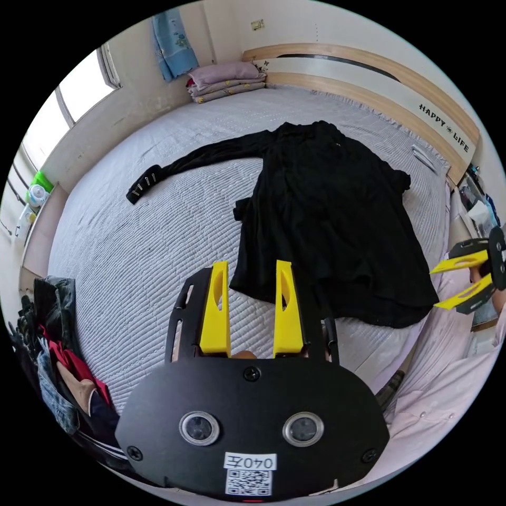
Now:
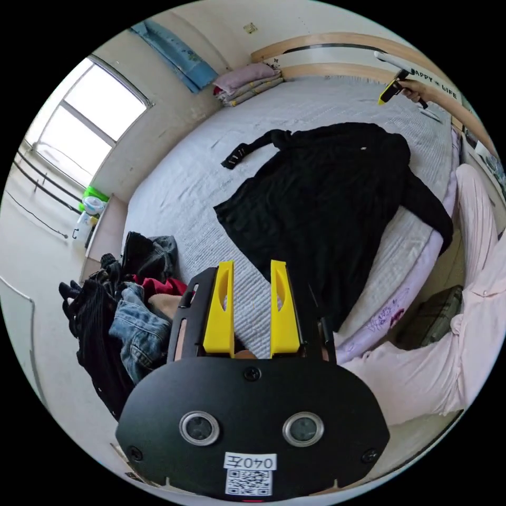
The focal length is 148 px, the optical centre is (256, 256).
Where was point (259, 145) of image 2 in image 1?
[175, 170]
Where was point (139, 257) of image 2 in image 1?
[46, 304]
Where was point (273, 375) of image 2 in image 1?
on the gripper
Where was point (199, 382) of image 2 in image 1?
on the gripper
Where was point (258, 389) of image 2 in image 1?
on the gripper
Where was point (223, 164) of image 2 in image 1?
[128, 192]
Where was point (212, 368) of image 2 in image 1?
on the gripper
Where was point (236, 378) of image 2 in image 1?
on the gripper
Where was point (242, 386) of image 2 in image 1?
on the gripper
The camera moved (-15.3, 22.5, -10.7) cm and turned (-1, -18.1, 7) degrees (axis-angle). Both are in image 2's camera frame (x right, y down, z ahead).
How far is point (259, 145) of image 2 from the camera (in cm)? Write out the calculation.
Same point in image 1: (175, 170)
Lens distortion: too large to triangulate
Depth by eye ≈ 50.4 cm
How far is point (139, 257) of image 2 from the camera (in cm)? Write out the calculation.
Same point in image 1: (46, 304)
Lens distortion: too large to triangulate
Depth by eye ≈ 42.7 cm
